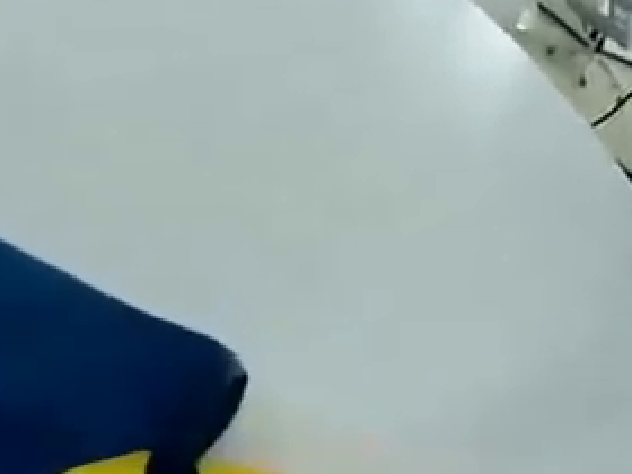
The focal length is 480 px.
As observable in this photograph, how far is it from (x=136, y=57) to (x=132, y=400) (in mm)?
197

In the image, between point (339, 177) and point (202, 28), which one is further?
point (202, 28)

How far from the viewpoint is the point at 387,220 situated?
19.0cm

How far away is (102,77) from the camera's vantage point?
0.222 metres

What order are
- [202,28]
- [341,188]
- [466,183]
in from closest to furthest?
[341,188] < [466,183] < [202,28]

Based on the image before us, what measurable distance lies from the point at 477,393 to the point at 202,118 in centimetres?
16.2

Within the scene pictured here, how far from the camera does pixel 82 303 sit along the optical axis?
13.5 centimetres

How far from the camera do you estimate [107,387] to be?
0.120 m

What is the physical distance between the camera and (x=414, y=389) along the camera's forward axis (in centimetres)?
14.3

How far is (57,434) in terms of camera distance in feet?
0.351

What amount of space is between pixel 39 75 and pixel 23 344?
0.546 ft

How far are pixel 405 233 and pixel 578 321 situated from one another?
3.37 inches

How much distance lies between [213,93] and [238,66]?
0.032 meters

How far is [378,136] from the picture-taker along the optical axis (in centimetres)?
22.7

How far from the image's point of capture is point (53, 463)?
10.2 cm

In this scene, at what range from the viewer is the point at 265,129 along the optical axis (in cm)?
21.3

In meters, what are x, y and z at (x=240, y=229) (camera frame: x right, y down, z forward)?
(-0.027, -0.003, 0.171)

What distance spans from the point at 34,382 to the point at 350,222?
0.125 m

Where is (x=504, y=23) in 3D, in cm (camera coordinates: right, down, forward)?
(122.0, -124.5, 254.5)

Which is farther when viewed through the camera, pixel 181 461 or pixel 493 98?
pixel 493 98

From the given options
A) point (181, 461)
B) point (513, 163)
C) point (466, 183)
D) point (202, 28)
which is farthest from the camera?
point (202, 28)

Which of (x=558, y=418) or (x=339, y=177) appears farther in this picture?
(x=339, y=177)

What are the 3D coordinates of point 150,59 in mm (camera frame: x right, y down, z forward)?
(-87, -100, 241)
